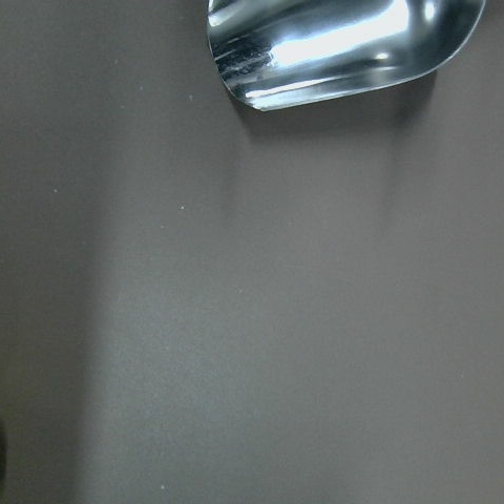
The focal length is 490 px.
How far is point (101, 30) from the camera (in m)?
0.267
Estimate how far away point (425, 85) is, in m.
0.301
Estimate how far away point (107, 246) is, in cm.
28.6
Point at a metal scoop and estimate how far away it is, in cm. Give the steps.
Location: (285, 53)
Edges: (213, 55), (454, 55)
Size in the image = 454 - 213 = 241 px
Physical size: about 13.3 cm
Distance from the camera = focal length * physical size / size in the image = 490 * 13.3 / 241 = 27.0 cm
